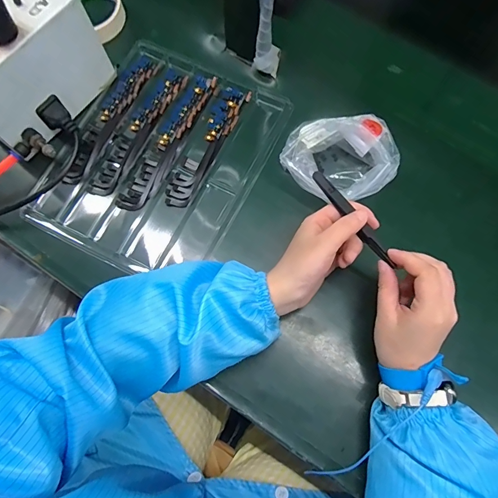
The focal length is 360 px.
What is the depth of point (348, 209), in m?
0.33
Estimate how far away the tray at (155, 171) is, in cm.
42.8
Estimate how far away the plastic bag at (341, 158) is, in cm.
39.8
